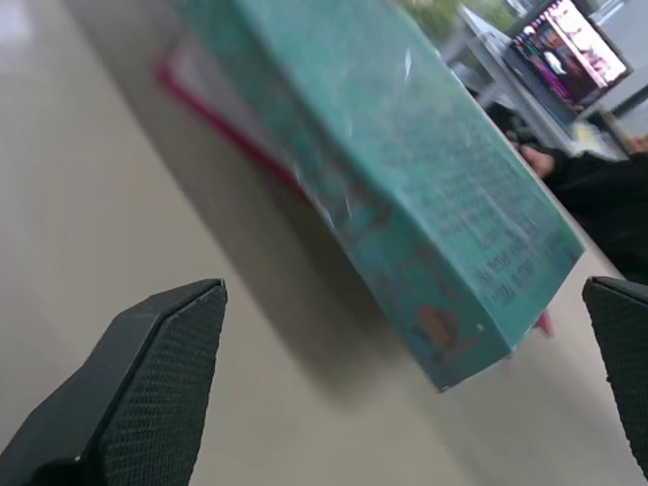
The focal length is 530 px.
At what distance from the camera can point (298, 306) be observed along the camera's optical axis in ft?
0.610

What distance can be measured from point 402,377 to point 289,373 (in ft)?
0.176

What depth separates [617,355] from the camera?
8.9 cm

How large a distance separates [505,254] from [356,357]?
6.8 centimetres

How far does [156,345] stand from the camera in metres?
0.072

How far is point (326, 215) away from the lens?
0.186 metres

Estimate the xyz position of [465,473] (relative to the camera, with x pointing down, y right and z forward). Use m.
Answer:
(0.086, 0.053, 0.190)

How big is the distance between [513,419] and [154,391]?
0.671ft

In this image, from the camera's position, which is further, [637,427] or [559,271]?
[559,271]

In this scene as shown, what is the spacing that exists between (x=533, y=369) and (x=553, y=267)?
0.246ft

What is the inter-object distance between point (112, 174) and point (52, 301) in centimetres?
5.3

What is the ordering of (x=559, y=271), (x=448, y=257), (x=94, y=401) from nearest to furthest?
(x=94, y=401)
(x=448, y=257)
(x=559, y=271)

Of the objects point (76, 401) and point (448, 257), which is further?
point (448, 257)

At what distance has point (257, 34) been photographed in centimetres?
18.6

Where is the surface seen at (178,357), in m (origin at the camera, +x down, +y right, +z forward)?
(0.017, -0.021, 0.079)

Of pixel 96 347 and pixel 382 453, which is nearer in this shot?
pixel 96 347

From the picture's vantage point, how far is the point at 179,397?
0.258 ft

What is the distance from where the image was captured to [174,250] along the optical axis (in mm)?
168

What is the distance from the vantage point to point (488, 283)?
17.2cm

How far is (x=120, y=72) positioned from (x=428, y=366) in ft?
0.511

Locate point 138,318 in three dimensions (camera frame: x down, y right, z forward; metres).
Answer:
(0.011, -0.027, 0.077)

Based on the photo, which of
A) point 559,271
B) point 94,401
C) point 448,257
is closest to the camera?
point 94,401

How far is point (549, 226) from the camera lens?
0.808 feet
